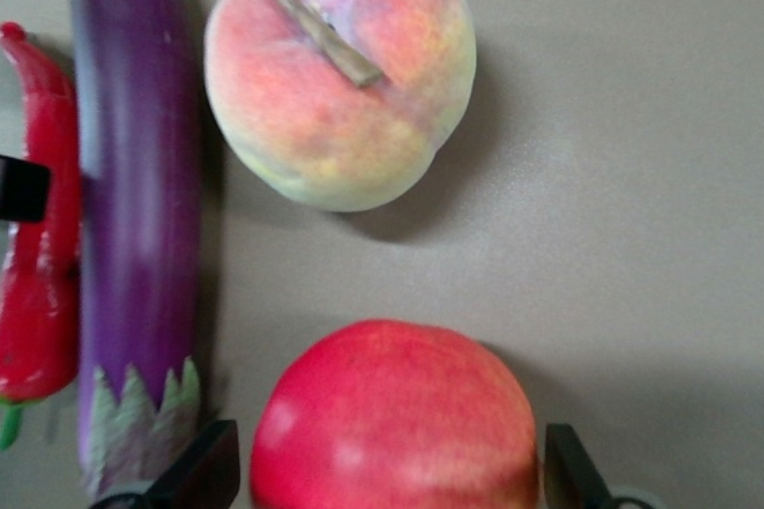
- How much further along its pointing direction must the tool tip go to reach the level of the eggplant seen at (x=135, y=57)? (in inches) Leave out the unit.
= 1.3
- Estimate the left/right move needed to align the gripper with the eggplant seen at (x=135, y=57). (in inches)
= 3.6 to the left
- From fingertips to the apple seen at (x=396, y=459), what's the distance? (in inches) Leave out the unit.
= 2.0
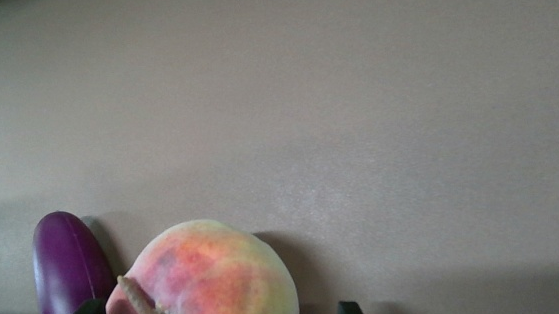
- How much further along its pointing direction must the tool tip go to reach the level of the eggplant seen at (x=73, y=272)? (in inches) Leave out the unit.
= 1.6
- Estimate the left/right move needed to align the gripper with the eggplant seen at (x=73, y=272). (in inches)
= 3.3 to the left
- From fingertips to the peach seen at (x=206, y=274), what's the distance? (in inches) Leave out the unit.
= 1.4
